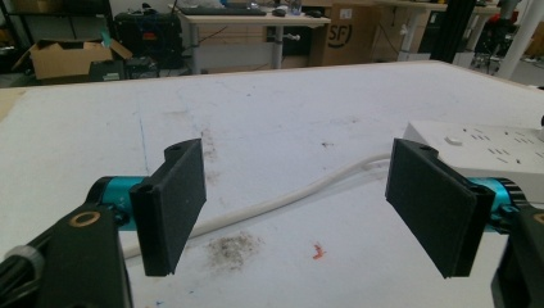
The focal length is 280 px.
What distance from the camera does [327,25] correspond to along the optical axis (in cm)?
242.1

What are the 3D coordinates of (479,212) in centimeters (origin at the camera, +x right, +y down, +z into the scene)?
(5.1, 1.5, 6.9)

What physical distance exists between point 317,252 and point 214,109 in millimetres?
232

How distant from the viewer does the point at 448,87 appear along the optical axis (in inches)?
19.36

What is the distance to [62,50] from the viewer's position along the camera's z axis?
1915 millimetres

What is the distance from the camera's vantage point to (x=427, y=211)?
0.086 m

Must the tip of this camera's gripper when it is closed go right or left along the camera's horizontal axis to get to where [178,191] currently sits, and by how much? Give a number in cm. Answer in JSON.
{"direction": "left", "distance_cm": 3.8}

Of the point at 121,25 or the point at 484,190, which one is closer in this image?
the point at 484,190

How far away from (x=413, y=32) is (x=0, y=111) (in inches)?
97.82

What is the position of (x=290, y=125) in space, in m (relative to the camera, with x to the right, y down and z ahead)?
(0.021, -0.034, 0.325)

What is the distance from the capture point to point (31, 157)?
9.52 inches

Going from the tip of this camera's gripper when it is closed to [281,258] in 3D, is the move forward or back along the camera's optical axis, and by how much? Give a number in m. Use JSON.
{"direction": "forward", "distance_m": 0.059}

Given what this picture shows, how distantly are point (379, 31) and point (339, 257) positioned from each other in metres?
2.957

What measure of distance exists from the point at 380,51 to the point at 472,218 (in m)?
2.998

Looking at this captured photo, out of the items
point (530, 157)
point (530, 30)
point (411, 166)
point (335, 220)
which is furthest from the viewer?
point (530, 30)

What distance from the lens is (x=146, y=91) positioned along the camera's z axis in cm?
38.4

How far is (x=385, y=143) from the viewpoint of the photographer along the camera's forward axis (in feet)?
0.997

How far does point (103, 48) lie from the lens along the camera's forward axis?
2.002 m

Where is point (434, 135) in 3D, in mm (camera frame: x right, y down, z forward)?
(152, -17, 259)

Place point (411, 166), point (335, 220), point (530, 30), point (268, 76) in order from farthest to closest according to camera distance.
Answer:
point (530, 30) → point (268, 76) → point (335, 220) → point (411, 166)

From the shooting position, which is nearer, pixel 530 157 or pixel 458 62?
pixel 530 157

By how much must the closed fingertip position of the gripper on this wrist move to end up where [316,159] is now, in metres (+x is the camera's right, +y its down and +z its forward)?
(0.032, 0.004, 0.156)

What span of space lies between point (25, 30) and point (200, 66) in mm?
1745

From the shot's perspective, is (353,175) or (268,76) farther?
(268,76)

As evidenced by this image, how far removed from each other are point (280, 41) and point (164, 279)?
6.516 feet

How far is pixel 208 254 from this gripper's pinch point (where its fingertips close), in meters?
0.097

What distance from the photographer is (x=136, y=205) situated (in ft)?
0.231
